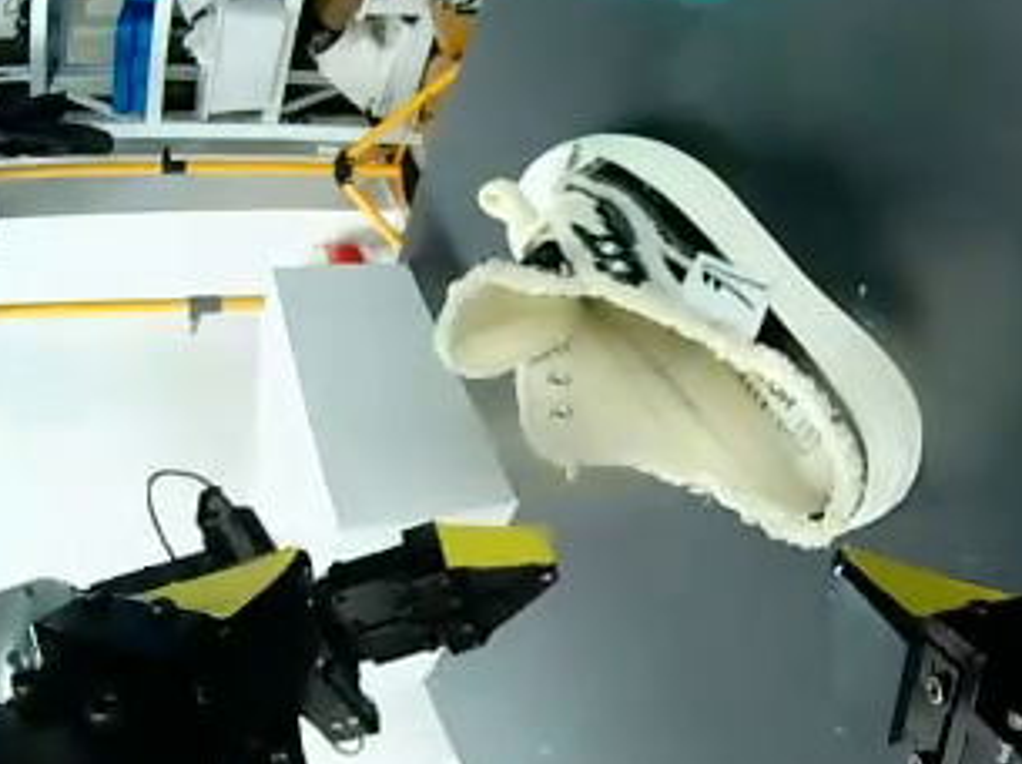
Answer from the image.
Query: how wide the shoe is? Answer in a sentence.
Result: I'd put it at 12.4 cm.
Query: Give me the range from the camera to the shoe. Tell me briefly.
Result: 29.7 cm or so.
